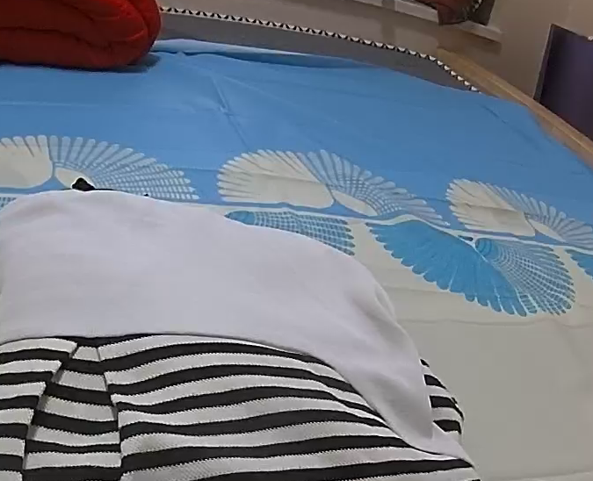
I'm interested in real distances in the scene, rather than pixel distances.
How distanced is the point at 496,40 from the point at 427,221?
1.158 metres

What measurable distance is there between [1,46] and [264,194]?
1.686 ft

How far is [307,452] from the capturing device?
307mm

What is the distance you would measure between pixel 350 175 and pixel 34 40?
0.518 meters

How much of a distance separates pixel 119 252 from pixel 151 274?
0.081 ft

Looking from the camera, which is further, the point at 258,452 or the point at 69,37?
the point at 69,37

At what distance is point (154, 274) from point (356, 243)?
319 mm

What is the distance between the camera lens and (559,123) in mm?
1290

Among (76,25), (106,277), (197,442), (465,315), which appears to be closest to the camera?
(197,442)

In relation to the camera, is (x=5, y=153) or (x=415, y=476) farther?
(x=5, y=153)

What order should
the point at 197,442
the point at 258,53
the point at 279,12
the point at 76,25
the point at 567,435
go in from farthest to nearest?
the point at 279,12 > the point at 258,53 > the point at 76,25 > the point at 567,435 > the point at 197,442

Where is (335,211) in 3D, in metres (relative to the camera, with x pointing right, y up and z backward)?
(0.042, 0.031, -0.707)

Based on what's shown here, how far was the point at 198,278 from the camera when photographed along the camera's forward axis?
38.0 centimetres

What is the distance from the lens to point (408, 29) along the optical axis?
1.636 meters

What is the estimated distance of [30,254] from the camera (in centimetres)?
36.5

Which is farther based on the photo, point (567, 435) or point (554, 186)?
point (554, 186)

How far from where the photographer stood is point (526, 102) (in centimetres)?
138.7

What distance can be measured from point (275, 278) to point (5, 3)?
0.704 metres

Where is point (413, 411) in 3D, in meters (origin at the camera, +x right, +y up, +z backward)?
(0.072, -0.098, -0.377)

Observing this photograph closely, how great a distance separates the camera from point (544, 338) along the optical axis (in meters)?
0.590

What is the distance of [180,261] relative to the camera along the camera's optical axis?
38.9cm

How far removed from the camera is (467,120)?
1.197 m

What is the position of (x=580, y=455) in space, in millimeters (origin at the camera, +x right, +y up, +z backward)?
(226, -150, -453)
